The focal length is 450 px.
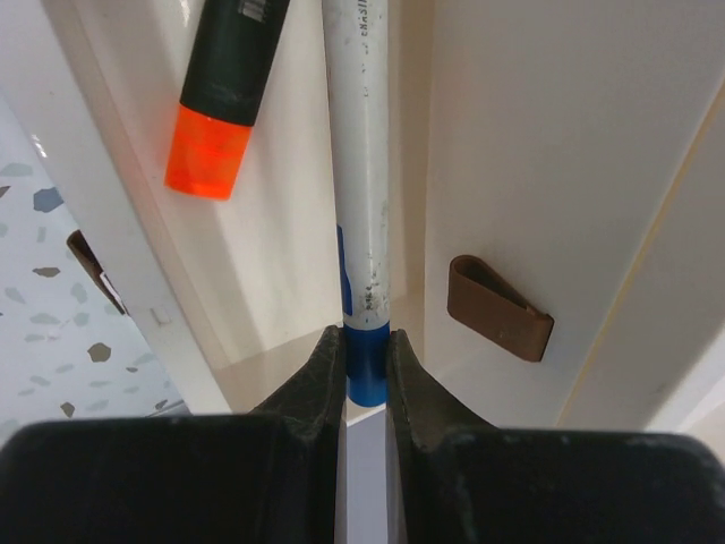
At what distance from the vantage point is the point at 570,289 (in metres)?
0.115

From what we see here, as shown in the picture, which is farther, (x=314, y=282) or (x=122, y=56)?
(x=314, y=282)

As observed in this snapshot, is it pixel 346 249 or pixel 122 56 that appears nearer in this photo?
pixel 346 249

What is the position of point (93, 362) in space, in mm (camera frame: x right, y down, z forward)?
(-199, 59, 315)

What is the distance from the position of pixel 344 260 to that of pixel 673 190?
7.3cm

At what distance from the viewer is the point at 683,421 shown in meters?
0.108

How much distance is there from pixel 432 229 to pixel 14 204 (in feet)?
0.727

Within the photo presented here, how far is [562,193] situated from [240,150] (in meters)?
0.121

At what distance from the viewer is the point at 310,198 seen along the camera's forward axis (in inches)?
8.82

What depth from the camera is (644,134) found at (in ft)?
0.269

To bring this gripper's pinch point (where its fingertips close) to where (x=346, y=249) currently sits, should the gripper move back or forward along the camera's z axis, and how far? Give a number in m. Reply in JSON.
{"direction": "back", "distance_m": 0.034}

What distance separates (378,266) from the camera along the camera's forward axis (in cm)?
11.8

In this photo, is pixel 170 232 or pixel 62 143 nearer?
pixel 62 143

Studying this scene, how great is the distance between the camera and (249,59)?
152 mm

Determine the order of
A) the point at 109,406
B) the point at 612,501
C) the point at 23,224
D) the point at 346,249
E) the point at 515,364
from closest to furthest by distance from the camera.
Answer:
the point at 612,501 < the point at 346,249 < the point at 515,364 < the point at 23,224 < the point at 109,406

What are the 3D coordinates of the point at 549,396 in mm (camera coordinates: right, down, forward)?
(57, 37, 141)

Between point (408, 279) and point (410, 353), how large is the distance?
0.606ft

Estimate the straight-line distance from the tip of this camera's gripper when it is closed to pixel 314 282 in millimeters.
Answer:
114

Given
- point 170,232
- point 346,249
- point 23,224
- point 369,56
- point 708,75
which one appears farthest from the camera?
point 23,224

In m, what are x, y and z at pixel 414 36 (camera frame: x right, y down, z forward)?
(0.019, -0.106, 0.194)

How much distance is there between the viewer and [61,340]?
0.293 metres

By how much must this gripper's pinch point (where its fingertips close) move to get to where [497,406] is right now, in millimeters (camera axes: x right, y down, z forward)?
(51, 32, 26)

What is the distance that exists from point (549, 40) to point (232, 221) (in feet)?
0.517

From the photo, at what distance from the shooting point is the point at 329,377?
0.095m

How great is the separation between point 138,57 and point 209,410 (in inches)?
5.35

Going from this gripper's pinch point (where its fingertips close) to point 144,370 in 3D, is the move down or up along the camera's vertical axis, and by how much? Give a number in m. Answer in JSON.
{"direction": "down", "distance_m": 0.053}

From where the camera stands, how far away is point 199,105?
0.153 m
